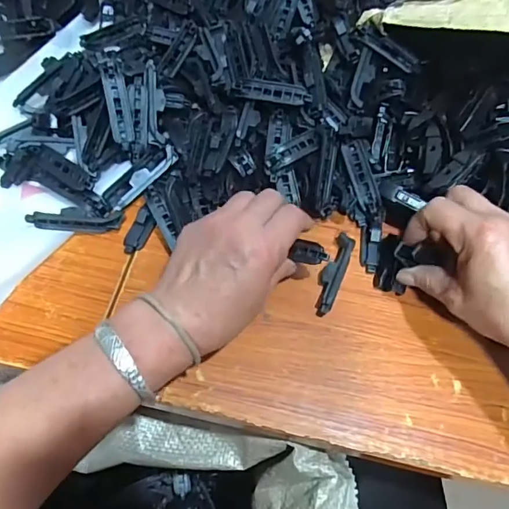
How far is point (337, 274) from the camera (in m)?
0.380
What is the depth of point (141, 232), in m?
0.393
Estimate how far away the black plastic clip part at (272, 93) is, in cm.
41.8
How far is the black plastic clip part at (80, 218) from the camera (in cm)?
39.1
